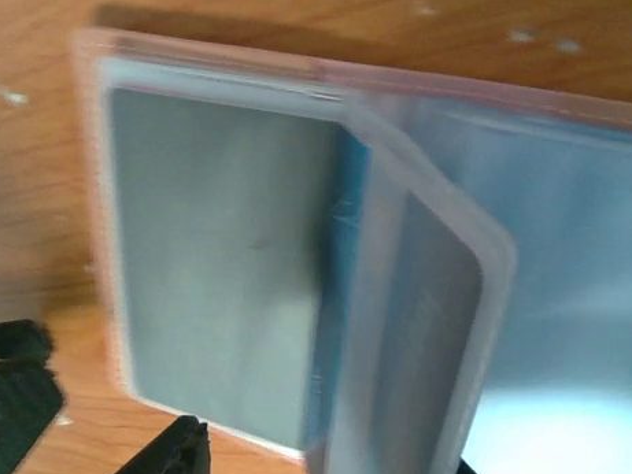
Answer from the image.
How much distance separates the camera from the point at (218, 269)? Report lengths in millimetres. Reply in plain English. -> The point at (218, 269) sits about 127 millimetres away.
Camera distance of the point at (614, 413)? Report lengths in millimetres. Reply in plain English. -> Somewhere near 106 millimetres.
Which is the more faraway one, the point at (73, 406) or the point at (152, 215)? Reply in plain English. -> The point at (73, 406), I'd say.
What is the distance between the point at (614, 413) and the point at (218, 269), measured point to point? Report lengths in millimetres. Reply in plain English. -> About 90 millimetres, straight-line.
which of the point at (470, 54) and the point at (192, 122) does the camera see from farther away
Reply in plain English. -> Farther: the point at (192, 122)
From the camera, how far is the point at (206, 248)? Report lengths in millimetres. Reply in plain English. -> About 126 millimetres from the camera.
